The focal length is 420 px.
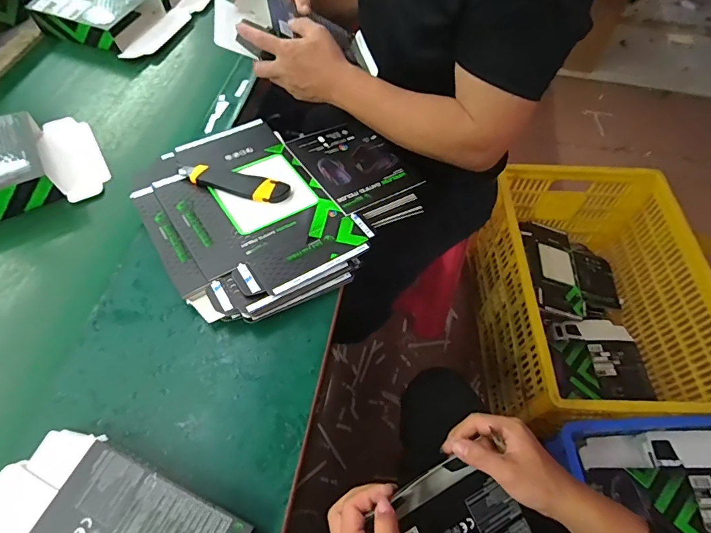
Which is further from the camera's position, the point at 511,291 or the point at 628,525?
the point at 511,291

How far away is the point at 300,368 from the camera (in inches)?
20.44

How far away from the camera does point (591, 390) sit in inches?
46.16

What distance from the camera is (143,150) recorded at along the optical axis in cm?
72.1

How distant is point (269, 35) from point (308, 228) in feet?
0.986

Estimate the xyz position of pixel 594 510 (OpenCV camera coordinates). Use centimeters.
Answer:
(23.8, 24.2, 41.0)

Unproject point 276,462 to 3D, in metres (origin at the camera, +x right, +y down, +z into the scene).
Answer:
(-0.085, 0.214, 0.461)

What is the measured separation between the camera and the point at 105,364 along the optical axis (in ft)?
1.693

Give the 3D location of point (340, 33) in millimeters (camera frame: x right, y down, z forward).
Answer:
(-28, -438, 793)

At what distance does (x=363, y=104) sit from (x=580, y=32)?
1.016 feet

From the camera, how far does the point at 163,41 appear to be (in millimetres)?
871

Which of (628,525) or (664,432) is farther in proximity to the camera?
(664,432)

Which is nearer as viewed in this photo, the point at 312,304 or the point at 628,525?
the point at 628,525

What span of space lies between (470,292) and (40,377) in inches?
48.99

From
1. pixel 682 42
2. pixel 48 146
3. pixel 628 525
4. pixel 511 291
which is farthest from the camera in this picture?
pixel 682 42

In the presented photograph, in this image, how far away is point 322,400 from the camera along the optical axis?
1.258 metres

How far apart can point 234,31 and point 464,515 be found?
0.732 metres

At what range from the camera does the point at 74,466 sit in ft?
1.390

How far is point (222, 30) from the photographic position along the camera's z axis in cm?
66.7

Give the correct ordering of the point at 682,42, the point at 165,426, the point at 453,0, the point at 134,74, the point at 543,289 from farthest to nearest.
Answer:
the point at 682,42 > the point at 543,289 > the point at 134,74 > the point at 453,0 > the point at 165,426

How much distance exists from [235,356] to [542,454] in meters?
0.364

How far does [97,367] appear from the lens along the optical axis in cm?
51.5

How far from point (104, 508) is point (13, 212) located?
0.464 metres
